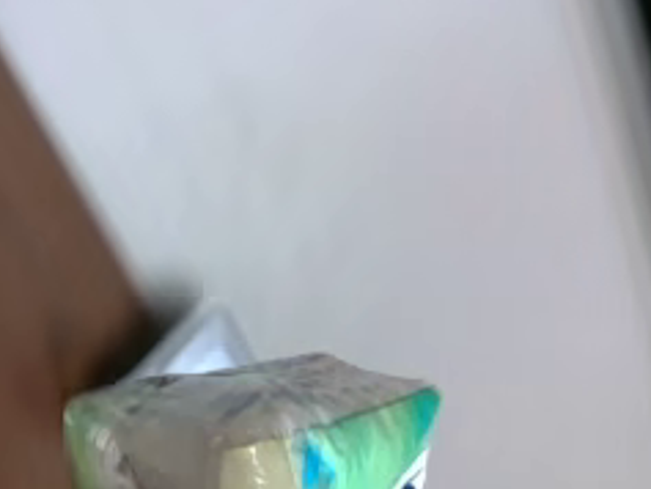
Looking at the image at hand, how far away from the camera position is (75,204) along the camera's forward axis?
0.62 metres

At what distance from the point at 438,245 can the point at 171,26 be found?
216 mm

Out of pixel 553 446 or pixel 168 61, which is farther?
pixel 553 446

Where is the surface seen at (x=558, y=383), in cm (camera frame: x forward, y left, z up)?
(63.2, -15.6, -9.5)

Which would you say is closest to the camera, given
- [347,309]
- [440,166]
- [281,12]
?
[281,12]

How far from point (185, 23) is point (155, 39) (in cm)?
2.4

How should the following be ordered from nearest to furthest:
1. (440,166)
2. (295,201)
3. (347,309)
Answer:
(440,166), (295,201), (347,309)

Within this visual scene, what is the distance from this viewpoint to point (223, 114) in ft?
1.84

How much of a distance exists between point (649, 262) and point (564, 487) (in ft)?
0.66

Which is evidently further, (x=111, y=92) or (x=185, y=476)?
(x=111, y=92)

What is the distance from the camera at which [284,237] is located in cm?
61.0

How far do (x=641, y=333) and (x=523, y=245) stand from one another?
100 millimetres

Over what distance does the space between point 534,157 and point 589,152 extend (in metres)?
0.03

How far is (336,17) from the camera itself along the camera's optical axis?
1.663ft

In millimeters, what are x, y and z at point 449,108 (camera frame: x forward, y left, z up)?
(525, -68, 78)

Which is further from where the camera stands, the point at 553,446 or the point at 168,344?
the point at 553,446

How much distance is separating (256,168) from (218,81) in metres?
0.06

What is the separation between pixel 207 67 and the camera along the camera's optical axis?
544 mm

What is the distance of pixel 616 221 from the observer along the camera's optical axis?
21.96 inches

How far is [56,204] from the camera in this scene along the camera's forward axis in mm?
606

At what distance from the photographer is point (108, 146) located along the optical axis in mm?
599

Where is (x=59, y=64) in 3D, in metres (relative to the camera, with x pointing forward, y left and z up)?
(0.569, 0.175, 0.118)

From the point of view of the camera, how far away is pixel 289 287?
635mm
